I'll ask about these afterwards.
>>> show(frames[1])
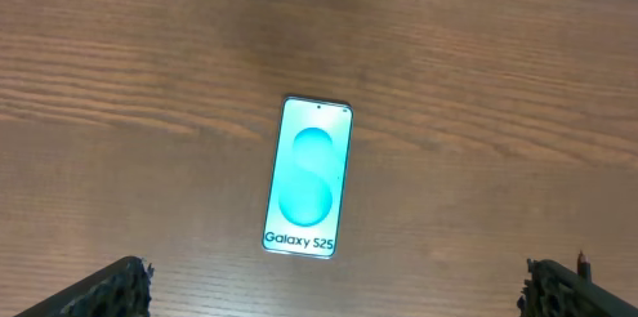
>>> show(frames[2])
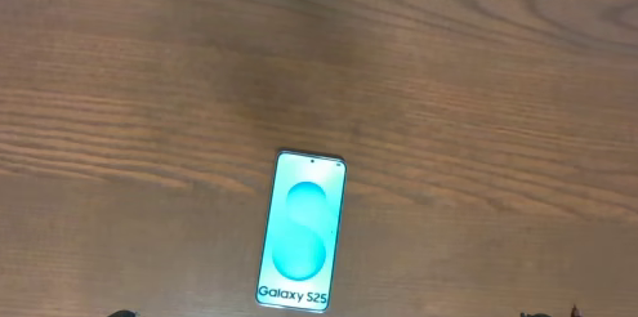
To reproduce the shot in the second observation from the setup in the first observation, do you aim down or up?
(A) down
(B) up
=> B
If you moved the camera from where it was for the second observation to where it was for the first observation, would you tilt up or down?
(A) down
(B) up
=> A
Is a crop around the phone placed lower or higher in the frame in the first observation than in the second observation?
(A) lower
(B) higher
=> B
